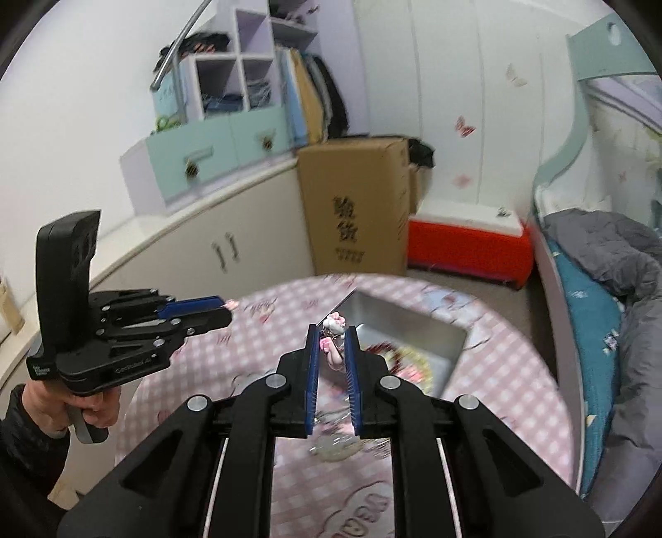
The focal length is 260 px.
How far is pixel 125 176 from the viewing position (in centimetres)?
79.0

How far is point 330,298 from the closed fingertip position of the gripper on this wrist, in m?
0.268

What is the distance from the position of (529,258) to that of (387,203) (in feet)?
2.981

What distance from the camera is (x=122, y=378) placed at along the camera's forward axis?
0.104m

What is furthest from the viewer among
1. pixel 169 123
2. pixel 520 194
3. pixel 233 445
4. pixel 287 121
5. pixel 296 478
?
pixel 520 194

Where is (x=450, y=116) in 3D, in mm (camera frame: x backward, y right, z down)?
(-1213, 722, -921)

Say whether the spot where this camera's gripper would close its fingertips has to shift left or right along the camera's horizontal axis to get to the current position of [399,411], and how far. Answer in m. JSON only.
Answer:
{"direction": "right", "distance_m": 0.018}

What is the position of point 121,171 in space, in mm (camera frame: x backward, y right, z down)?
(-794, -930, -436)

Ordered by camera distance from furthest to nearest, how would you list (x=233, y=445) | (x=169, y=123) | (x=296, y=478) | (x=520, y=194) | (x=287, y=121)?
(x=520, y=194), (x=287, y=121), (x=169, y=123), (x=296, y=478), (x=233, y=445)

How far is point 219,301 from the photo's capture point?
0.679 ft

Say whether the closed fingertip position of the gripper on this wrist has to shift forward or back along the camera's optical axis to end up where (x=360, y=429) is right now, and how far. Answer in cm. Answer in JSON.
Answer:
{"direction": "back", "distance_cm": 6.9}

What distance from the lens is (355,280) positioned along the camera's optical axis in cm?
42.6

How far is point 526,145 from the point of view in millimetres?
1054

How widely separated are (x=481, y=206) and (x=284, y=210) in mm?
1195

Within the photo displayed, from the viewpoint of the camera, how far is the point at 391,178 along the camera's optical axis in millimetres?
949

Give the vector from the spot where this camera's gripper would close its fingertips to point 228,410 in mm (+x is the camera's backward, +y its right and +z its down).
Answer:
(67, -31, 5)

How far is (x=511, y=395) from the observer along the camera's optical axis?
0.209 m

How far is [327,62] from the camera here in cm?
124.0

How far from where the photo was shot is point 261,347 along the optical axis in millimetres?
331

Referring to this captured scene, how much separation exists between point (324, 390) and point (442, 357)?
0.142 m

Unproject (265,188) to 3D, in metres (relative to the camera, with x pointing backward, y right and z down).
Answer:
(-0.994, -0.268, -0.336)

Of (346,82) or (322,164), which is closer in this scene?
(322,164)

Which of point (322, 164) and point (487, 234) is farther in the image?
point (487, 234)

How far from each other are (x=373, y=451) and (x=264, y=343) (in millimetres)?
205

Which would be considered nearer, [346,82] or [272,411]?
[272,411]

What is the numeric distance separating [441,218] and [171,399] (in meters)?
1.434

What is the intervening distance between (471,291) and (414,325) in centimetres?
129.7
